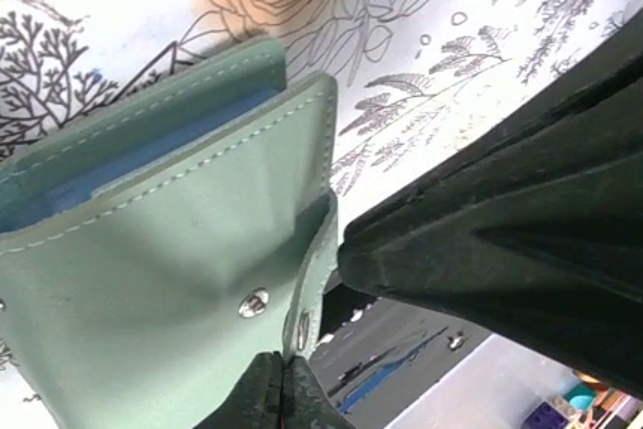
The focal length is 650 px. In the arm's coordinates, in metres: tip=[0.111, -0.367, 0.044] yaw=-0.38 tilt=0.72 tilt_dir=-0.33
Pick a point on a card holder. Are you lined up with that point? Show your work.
Card holder: at (142, 239)
Going straight down, the gripper lands at: (237, 326)
Offset right in the picture: about -0.020 m
Offset up in the picture: about 0.042 m
Picture right, in the arm's axes = (cos(yaw), sin(yaw)) = (cos(-0.38), sin(-0.38)) = (0.929, -0.371)
Picture up, in the arm's axes = (-sin(yaw), cos(yaw)) = (0.371, 0.929)
Move = offset right * picture right + offset up * picture up = -0.020 * (0.929, -0.371) + 0.042 * (0.371, 0.929) = (-0.003, 0.046) m
Target = tip + move = (0.111, -0.367) + (-0.003, 0.046) = (0.108, -0.321) m
Distance to move = sqrt((-0.003)^2 + 0.046^2) = 0.046 m
Lined up (within 0.02 m)? 0.046 >= 0.02, so no
